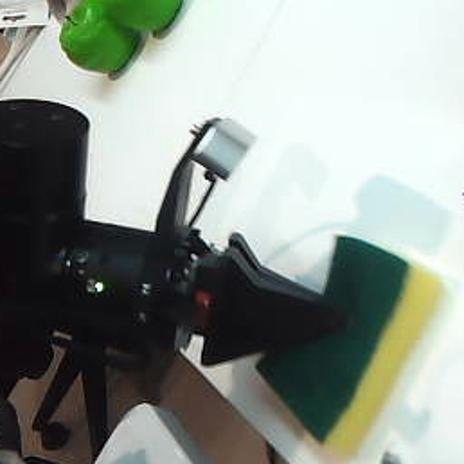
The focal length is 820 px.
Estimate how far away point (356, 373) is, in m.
0.454
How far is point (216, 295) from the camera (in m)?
0.428
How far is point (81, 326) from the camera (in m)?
0.439
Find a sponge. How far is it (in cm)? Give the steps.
Pixel: (337, 378)
Edges: (300, 418), (401, 260)
Apparent span = sqrt((401 - 300)^2 + (418 - 260)^2) = 188 px
Real span: about 10.9 cm
Depth = focal length * real span / apparent span = 820 * 10.9 / 188 = 47.5 cm
